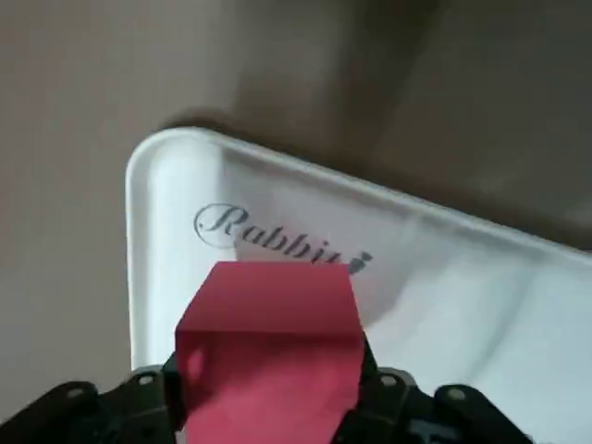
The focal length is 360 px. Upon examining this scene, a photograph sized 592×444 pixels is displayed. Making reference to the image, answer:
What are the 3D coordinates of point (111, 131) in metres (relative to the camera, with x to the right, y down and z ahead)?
(-0.085, -0.044, 0.163)

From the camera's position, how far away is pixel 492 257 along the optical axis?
151 millimetres

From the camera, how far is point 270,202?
160mm

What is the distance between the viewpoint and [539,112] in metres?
0.12

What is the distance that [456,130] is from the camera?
131mm

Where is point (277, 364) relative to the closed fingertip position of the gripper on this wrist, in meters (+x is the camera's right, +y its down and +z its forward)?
(0.002, -0.006, -0.040)

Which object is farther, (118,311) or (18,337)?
(18,337)

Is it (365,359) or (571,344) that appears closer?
(365,359)

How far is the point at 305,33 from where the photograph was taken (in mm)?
126

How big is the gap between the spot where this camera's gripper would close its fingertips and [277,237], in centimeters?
4.8

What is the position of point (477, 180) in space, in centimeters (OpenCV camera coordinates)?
(7.0, -1.8, 13.9)

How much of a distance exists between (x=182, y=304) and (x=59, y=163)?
0.10 metres

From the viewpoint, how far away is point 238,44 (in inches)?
5.22

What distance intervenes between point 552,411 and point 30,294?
32.2cm

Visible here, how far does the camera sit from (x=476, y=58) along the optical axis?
0.12m

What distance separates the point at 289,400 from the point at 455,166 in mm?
105

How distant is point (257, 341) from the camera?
4.49 inches

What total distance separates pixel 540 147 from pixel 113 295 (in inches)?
9.14

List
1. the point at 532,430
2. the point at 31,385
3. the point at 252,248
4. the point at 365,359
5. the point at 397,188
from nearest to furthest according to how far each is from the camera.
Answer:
the point at 365,359 < the point at 397,188 < the point at 252,248 < the point at 532,430 < the point at 31,385

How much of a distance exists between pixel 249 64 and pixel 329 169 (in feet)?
0.17

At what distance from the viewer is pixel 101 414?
0.318ft

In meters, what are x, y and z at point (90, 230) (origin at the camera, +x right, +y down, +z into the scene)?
(-0.114, 0.002, 0.196)

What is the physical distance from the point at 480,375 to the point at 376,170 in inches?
4.97

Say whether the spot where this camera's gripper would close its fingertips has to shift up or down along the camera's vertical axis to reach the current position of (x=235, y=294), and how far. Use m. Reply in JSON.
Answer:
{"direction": "up", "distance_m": 0.025}

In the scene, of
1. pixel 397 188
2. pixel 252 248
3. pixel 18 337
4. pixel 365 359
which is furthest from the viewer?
pixel 18 337

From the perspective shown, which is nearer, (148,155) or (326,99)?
(326,99)

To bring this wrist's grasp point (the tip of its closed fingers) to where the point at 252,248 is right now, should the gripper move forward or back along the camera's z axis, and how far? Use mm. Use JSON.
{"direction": "forward", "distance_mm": 19}
